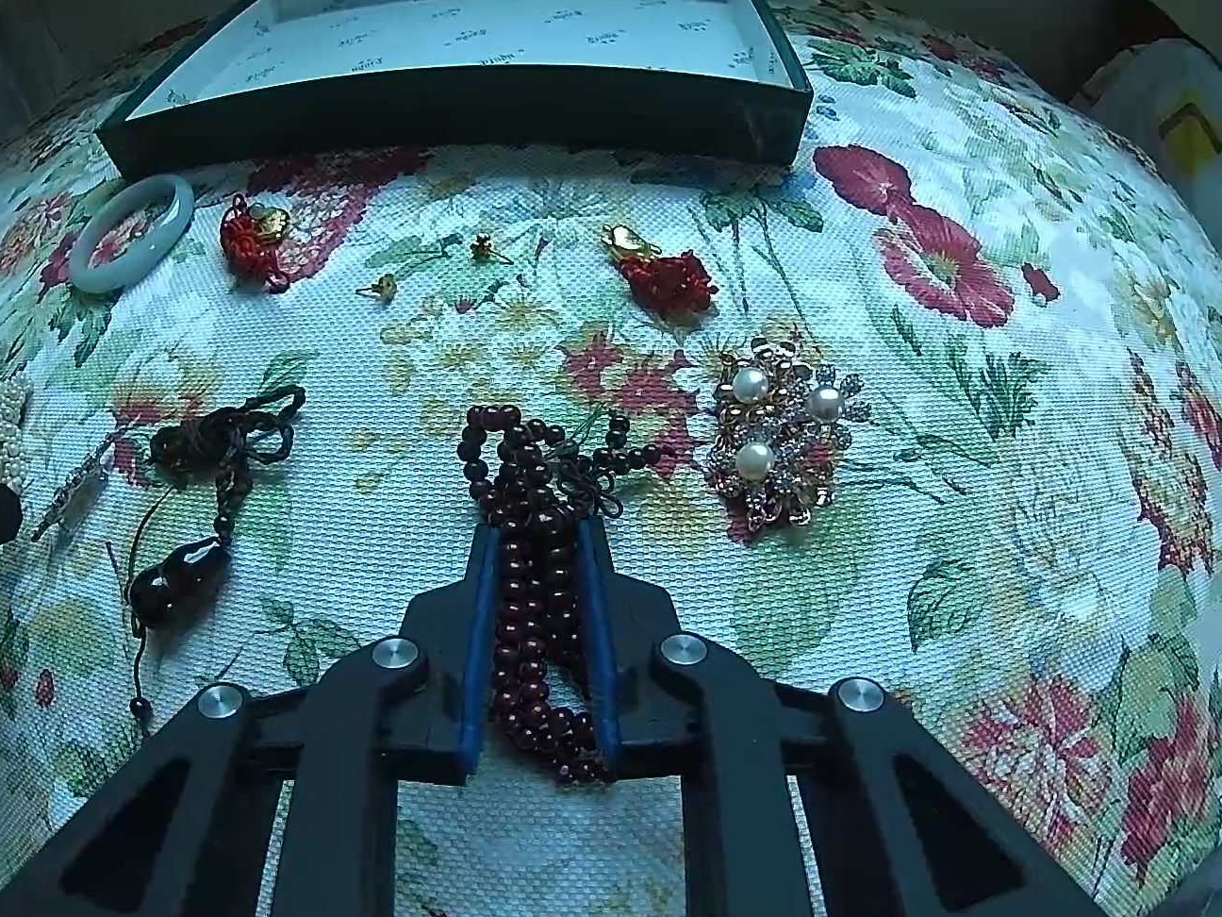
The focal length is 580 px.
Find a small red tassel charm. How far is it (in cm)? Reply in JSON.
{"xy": [671, 287], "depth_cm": 16.0}
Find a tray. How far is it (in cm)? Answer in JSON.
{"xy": [661, 49], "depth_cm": 25.8}
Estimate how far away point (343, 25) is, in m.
0.310
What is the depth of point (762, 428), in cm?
13.2
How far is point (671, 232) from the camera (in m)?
0.184
